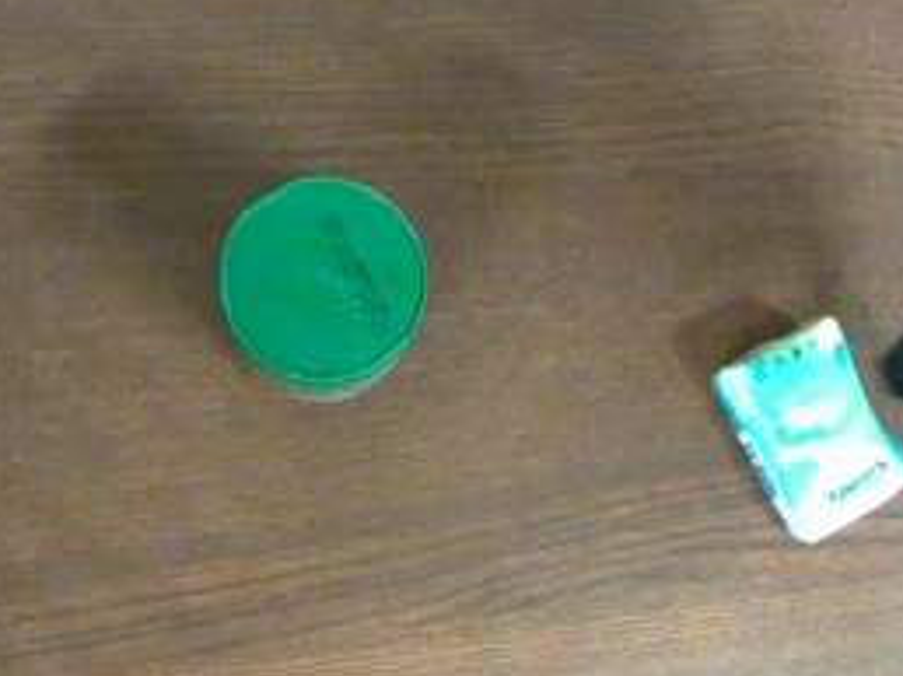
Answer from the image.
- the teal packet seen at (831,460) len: 8.0cm
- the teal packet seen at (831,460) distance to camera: 45.4cm
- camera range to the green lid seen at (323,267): 36.3cm
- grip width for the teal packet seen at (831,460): 5.3cm
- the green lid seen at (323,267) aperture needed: 6.4cm
